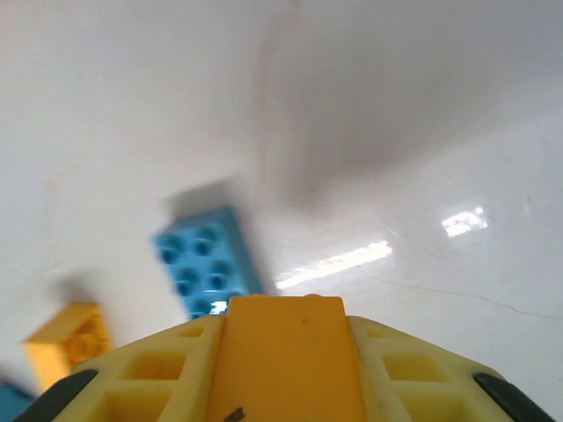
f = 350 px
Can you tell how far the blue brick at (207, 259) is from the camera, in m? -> 0.139m
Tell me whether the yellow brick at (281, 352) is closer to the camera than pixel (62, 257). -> Yes
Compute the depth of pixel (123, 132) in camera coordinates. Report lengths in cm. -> 14.8cm
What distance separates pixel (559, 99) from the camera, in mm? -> 117mm
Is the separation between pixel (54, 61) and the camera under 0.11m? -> No
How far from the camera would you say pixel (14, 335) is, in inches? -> 8.2in
